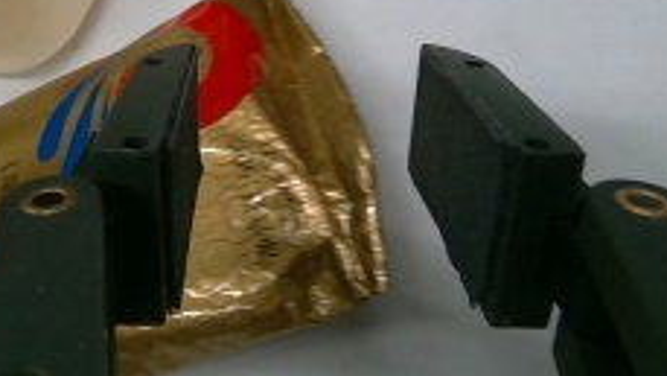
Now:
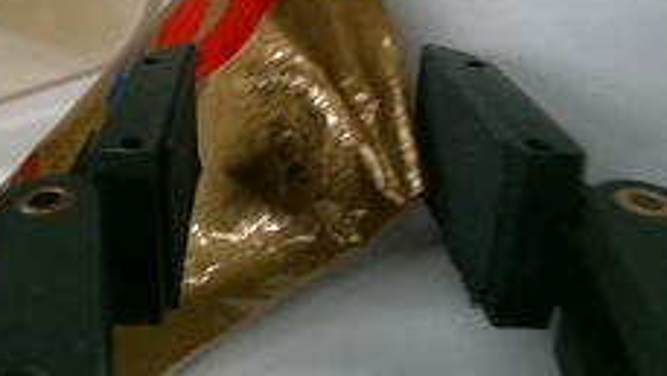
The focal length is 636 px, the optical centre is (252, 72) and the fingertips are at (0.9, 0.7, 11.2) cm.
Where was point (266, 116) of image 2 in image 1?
[242, 188]
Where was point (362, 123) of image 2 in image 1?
[335, 218]
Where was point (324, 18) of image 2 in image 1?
[299, 113]
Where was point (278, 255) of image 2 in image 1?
[235, 316]
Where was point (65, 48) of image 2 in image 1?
out of view
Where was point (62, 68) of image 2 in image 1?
out of view
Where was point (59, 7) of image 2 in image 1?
out of view
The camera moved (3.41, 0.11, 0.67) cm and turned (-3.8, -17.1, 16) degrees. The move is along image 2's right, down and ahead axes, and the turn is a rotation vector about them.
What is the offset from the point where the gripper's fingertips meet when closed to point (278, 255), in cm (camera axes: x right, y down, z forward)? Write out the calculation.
Same point in image 1: (235, 316)
Lens distortion: small
Without the rotation = (235, 316) rotated by (3.8, 17.1, -16) degrees = (491, 249)
Disparity in x = 491 - 278 = 213 px
Pixels from centre = 491 - 252 = 239 px
Depth = (focal length * move right - pixels from centre * move ahead) / disparity = (636 * 3.41 - 239 * 0.67) / 213 = (2168.76 - 160.13) / 213 = 2008.63 / 213 = 9.4 cm
Right of the camera = (x - centre x) * depth / focal length = (278 - 252) * 9.4 / 636 = 0.4 cm
Down from the camera = (y - centre y) * depth / focal length = (255 - 72) * 9.4 / 636 = 2.7 cm
Offset = (right, down, depth) - fingertips = (0.4, 2.7, 9.4) - (0.9, 0.7, 11.2) = (-0.5, 2.0, -1.8) cm
Is that point where the fingertips would close? maybe
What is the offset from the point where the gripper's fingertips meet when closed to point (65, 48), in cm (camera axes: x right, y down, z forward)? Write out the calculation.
Same point in image 1: out of view, so can't triangulate
Depth: about 18.8 cm
Right of the camera = (x - centre x) * depth / focal length = (65 - 252) * 18.8 / 636 = -5.5 cm
Down from the camera = (y - centre y) * depth / focal length = (48 - 72) * 18.8 / 636 = -0.7 cm
Offset = (right, down, depth) - fingertips = (-5.5, -0.7, 18.8) - (0.9, 0.7, 11.2) = (-6.4, -1.4, 7.6) cm
Is that point where the fingertips would close? no
